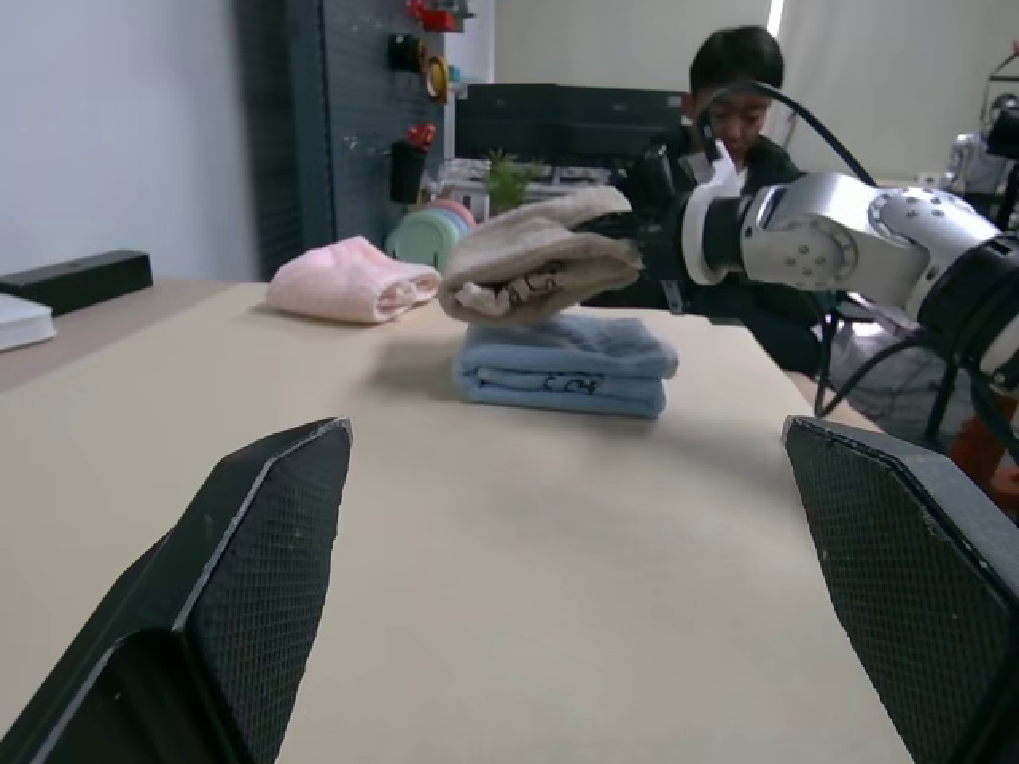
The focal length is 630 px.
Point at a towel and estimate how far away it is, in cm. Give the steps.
Location: (575, 362)
Edges: (460, 352), (674, 371)
Size in the image = sqrt((674 - 460)**2 + (371 - 352)**2) = 215 px
Real size ~ 15.5 cm
Depth = focal length * real size / size in the image = 630 * 15.5 / 215 = 45.4 cm
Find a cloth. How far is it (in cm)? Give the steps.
Location: (521, 269)
Edges: (440, 301), (599, 235)
Size in the image = sqrt((599 - 440)**2 + (301 - 235)**2) = 172 px
Real size ~ 12.5 cm
Depth = focal length * real size / size in the image = 630 * 12.5 / 172 = 45.8 cm
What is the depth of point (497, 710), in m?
0.207
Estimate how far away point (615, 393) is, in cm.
44.7
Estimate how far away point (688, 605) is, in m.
0.263
